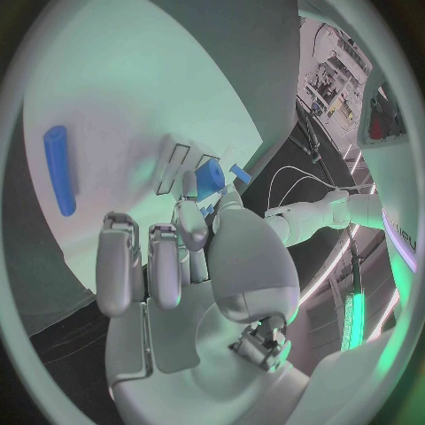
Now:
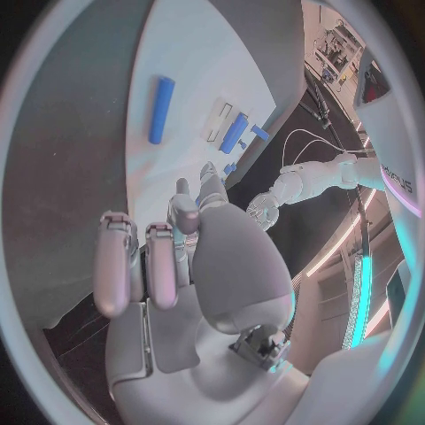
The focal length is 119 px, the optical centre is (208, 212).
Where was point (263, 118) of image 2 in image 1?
[246, 155]
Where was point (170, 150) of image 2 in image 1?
[105, 208]
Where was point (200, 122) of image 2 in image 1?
[143, 171]
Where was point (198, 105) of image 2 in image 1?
[133, 151]
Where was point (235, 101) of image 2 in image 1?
[200, 138]
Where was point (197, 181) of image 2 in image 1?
hidden
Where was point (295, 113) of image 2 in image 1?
[283, 149]
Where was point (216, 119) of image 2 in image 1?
[166, 167]
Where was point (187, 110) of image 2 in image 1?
[114, 159]
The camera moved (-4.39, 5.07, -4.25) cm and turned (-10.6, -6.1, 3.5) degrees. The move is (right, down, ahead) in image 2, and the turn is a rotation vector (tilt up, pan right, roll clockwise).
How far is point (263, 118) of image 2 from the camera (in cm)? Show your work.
Match in image 1: (246, 155)
Lens distortion: too large to triangulate
Depth ≈ 27.3 cm
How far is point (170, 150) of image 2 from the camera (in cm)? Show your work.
Match in image 1: (105, 208)
Lens distortion: too large to triangulate
Depth ≈ 14.6 cm
